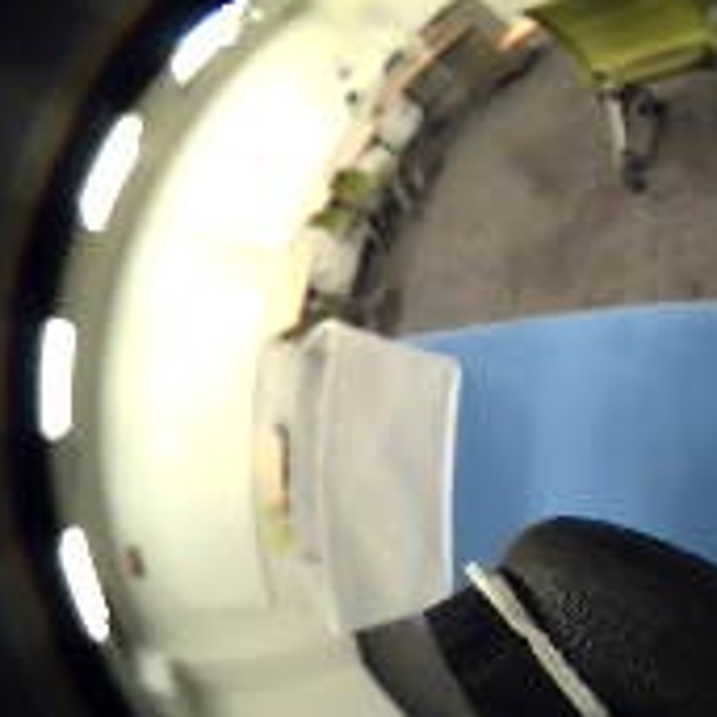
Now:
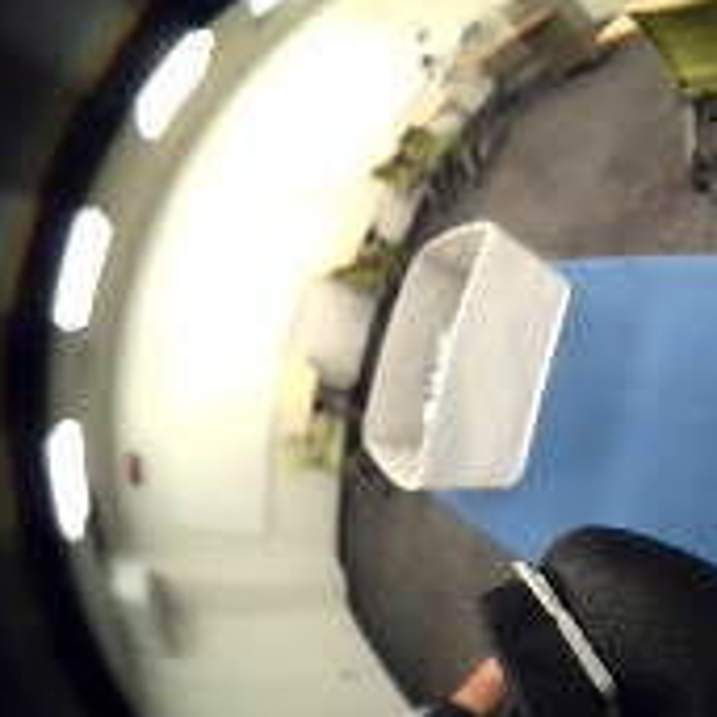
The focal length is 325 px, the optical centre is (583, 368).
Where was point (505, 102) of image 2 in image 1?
[435, 128]
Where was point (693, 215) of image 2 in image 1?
[634, 219]
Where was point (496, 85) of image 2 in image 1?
[423, 112]
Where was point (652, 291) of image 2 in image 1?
[548, 367]
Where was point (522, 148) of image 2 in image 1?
[455, 173]
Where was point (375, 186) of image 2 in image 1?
[313, 235]
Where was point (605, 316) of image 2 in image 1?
[502, 403]
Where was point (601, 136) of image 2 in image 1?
[531, 148]
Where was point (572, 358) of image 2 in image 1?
[475, 456]
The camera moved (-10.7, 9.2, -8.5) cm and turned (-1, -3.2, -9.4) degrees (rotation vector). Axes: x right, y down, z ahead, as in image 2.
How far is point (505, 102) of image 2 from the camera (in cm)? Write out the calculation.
Match in image 1: (435, 128)
Lens distortion: too large to triangulate
Estimated depth ≈ 273.2 cm
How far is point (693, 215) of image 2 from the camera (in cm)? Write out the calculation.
Match in image 1: (634, 219)
Lens distortion: too large to triangulate
Estimated depth ≈ 124.4 cm
